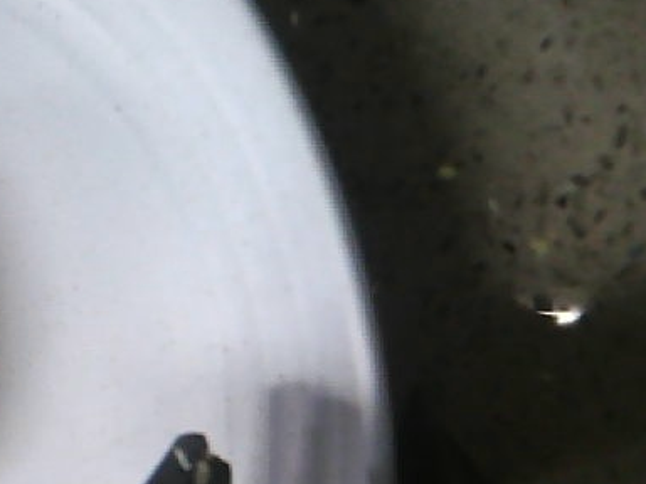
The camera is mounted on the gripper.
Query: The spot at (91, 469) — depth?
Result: Approximately 148 millimetres
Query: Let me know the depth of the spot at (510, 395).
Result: Approximately 121 millimetres
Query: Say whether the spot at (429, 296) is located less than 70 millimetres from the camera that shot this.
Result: No
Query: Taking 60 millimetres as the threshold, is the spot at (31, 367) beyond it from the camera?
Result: Yes
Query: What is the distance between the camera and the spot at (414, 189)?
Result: Approximately 125 millimetres
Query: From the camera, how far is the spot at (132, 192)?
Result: Approximately 139 millimetres
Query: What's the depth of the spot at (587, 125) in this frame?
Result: Approximately 116 millimetres
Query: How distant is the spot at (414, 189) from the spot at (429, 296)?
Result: Approximately 16 millimetres
